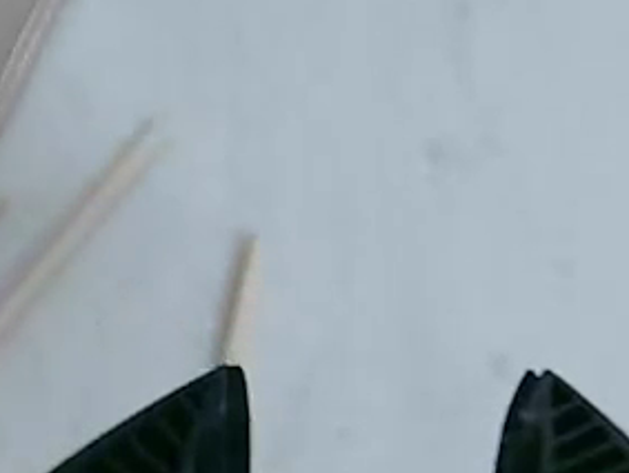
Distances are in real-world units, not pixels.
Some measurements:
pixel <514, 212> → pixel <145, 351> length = 100 mm
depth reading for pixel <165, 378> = 255 mm
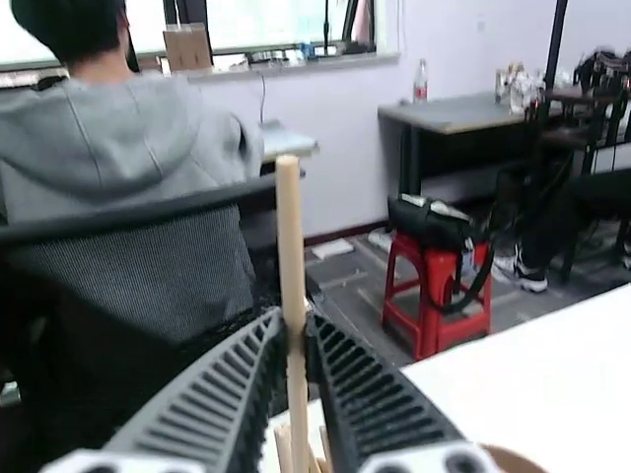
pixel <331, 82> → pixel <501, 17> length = 1037 mm
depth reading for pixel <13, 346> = 613 mm
